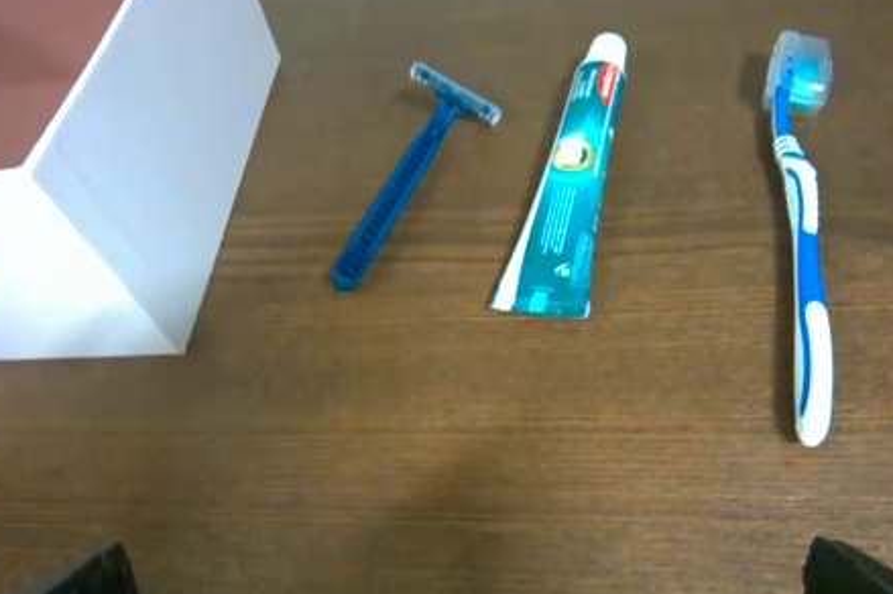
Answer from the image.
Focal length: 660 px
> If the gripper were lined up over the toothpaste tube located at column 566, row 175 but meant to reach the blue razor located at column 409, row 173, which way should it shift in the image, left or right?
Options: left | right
left
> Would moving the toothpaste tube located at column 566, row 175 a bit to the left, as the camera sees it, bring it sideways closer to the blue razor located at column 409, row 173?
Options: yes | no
yes
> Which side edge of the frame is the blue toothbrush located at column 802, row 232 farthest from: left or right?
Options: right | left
left
